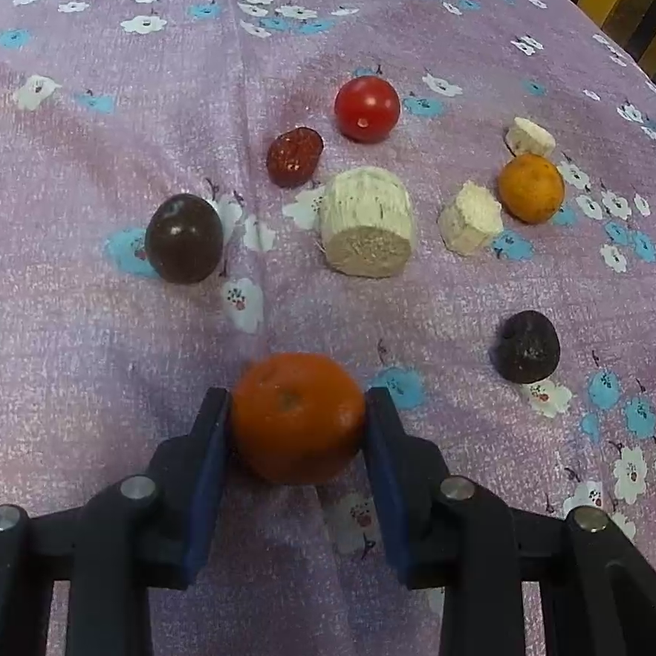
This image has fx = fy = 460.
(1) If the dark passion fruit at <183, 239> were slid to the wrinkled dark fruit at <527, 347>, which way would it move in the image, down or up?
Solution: down
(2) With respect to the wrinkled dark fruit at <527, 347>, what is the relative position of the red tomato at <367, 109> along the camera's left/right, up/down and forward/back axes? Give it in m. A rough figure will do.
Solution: left: 0.05, up: 0.09, forward: 0.04
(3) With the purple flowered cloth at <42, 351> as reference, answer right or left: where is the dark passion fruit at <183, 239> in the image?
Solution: right
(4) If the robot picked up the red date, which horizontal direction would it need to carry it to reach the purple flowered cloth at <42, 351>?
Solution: left
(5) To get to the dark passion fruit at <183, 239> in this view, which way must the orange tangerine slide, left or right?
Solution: left
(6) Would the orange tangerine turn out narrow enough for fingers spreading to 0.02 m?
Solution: No.
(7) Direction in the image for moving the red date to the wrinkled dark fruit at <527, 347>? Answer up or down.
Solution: down
